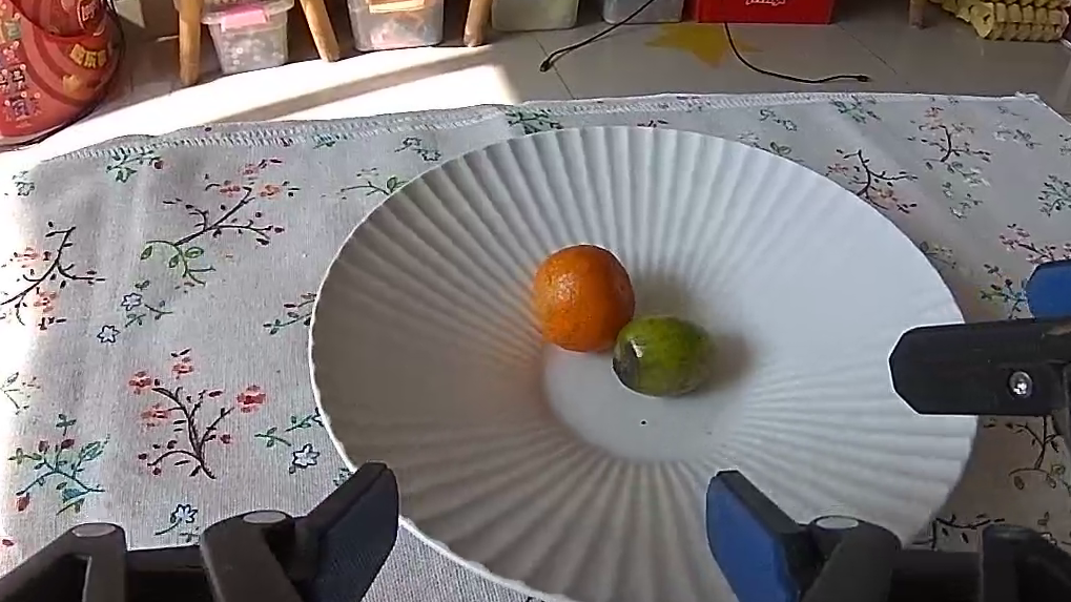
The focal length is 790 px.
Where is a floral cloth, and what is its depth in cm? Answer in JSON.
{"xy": [50, 322], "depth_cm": 27.6}
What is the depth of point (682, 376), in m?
0.252
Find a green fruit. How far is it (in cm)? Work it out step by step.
Position in the image: (661, 355)
Edge pixels: (613, 357), (711, 357)
Span in pixels = 711 - 613 = 98 px
Actual span ≈ 3.3 cm
Depth = focal length * actual span / span in pixels = 790 * 3.3 / 98 = 26.6 cm
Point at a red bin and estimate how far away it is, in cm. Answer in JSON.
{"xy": [25, 16], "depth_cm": 89.2}
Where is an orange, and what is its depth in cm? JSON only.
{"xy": [581, 296], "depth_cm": 25.8}
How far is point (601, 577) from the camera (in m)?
0.180
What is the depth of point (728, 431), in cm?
25.2
